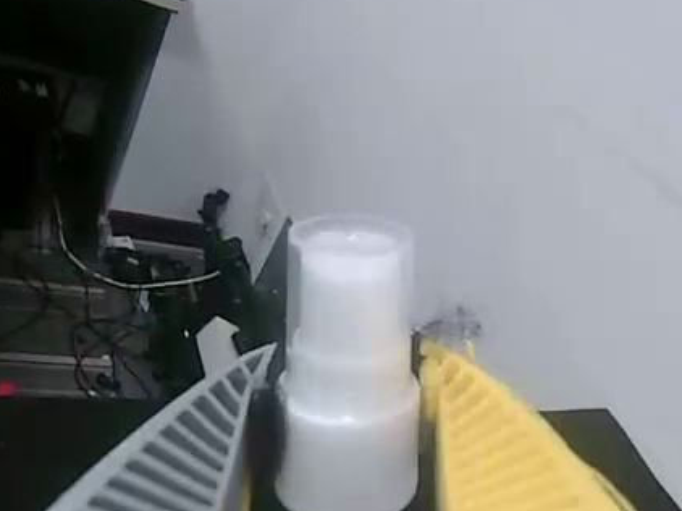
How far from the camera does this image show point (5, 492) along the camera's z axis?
0.533 m

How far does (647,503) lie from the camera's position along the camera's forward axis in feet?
2.382

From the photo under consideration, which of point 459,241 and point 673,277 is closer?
point 673,277

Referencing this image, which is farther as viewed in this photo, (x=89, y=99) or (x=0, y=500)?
(x=89, y=99)

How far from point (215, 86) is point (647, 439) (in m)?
1.250

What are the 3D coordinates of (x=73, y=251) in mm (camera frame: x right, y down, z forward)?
(-678, -12, 1917)

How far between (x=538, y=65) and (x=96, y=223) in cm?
133.8

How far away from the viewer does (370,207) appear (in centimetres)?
123.8

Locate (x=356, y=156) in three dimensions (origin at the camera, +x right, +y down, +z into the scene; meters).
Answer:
(0.027, -0.174, 1.284)

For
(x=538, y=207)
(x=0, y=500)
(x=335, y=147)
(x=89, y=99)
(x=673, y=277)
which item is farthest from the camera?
(x=89, y=99)

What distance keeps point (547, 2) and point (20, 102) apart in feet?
4.207

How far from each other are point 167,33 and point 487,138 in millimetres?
924

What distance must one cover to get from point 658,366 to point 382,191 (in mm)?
565

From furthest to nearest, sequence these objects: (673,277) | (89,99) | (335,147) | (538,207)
1. (89,99)
2. (335,147)
3. (538,207)
4. (673,277)

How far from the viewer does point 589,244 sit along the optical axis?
85.2 cm

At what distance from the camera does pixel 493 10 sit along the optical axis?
3.303ft

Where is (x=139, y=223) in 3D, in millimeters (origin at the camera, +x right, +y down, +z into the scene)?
(-502, -80, 1872)

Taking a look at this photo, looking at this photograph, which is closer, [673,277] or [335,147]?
[673,277]

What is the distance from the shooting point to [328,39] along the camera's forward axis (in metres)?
1.396

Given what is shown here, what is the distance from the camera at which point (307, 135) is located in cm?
144.3

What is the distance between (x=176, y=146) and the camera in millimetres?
1780

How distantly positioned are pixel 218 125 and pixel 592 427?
1.210 metres

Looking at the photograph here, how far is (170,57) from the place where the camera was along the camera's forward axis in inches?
65.80
